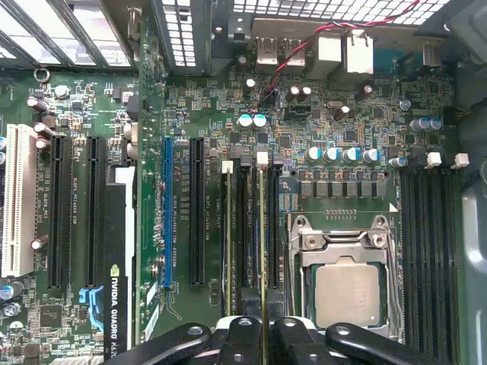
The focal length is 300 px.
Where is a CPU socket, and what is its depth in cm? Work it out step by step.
Position in the image: (348, 286)
Endpoints: (289, 278), (398, 278)
Size in pixels = 398 - 289 = 109 px
Actual size ≈ 7.4 cm
Distance = focal length * actual size / size in pixels = 300 * 7.4 / 109 = 20.4 cm
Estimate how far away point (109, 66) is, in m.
0.184
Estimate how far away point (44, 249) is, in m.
0.180
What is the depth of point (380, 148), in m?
0.208
